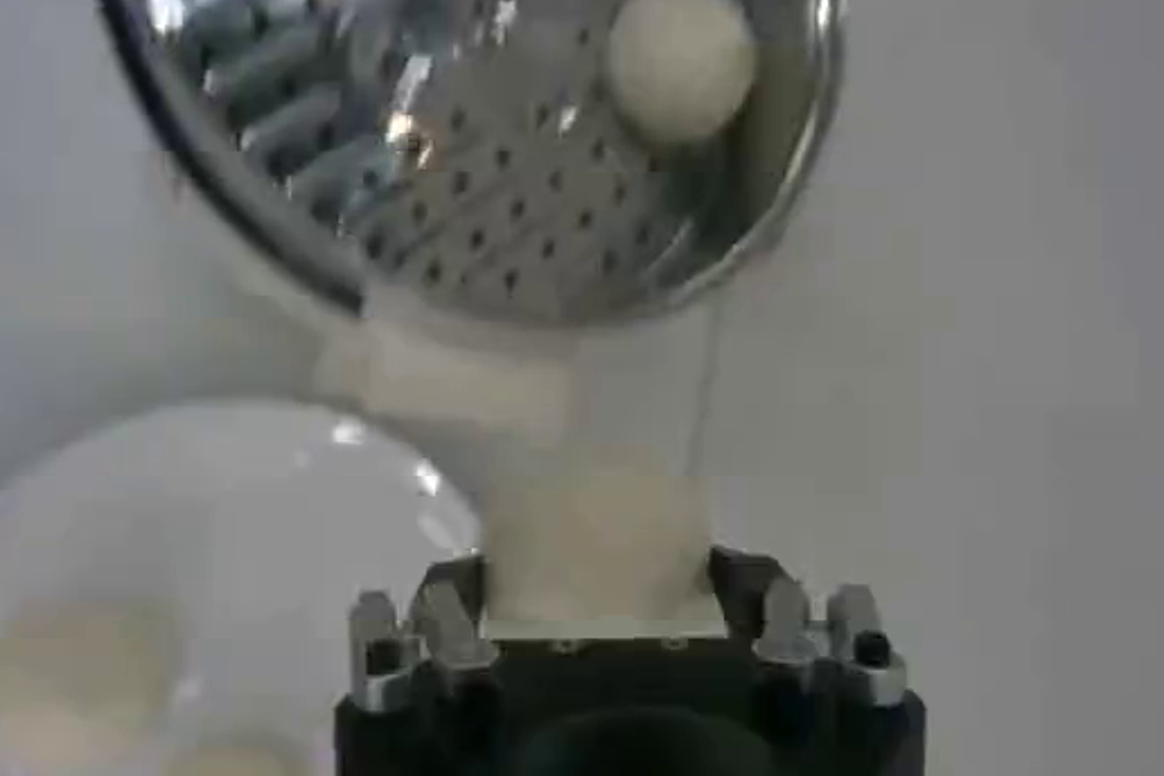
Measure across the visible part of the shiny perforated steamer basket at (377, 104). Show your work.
Real size ≈ 26.1 cm
Edges: (168, 148), (817, 148)
Size in the image = 817 - 168 = 649 px
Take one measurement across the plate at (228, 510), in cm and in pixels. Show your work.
Real size ≈ 18.3 cm
Edges: (173, 409), (173, 750)
Size in the image = 750 - 409 = 341 px
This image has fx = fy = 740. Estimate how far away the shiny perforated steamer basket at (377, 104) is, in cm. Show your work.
Distance from the camera = focal length * real size / size in the image = 740 * 26.1 / 649 = 29.8 cm
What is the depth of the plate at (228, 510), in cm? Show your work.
Distance from the camera = focal length * real size / size in the image = 740 * 18.3 / 341 = 39.7 cm
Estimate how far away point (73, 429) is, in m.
0.375
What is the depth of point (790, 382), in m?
0.593
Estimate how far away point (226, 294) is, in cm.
40.9
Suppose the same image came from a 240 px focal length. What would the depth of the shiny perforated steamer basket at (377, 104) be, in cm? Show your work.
Distance from the camera = focal length * real size / size in the image = 240 * 26.1 / 649 = 9.7 cm
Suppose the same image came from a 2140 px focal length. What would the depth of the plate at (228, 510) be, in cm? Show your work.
Distance from the camera = focal length * real size / size in the image = 2140 * 18.3 / 341 = 114.8 cm
